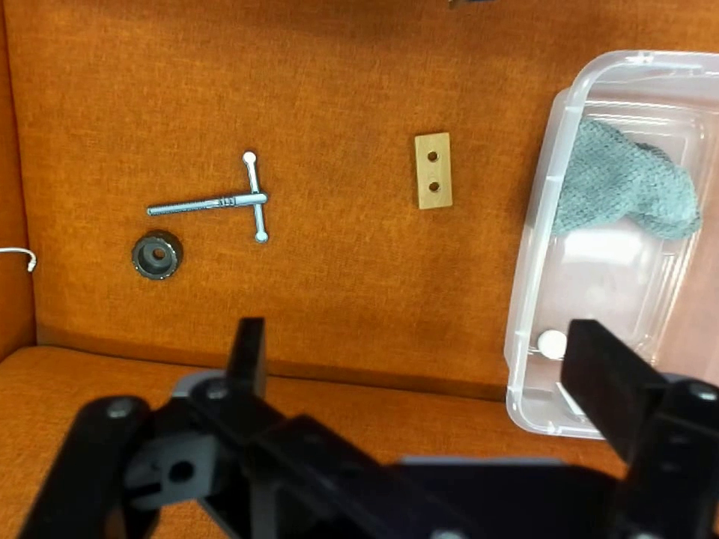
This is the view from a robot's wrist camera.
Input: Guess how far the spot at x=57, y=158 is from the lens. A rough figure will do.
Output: 66 cm
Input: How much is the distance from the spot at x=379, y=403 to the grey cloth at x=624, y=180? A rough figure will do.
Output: 40 cm
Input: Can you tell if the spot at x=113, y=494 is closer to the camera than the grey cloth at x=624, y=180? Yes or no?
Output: yes
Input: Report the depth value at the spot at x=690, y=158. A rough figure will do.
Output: 68 cm
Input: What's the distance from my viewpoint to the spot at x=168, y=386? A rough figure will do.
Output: 69 cm
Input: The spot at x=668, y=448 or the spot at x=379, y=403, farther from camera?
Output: the spot at x=379, y=403
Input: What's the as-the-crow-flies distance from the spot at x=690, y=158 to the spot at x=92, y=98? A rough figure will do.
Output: 72 cm
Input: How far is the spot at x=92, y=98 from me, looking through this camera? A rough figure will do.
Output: 65 cm
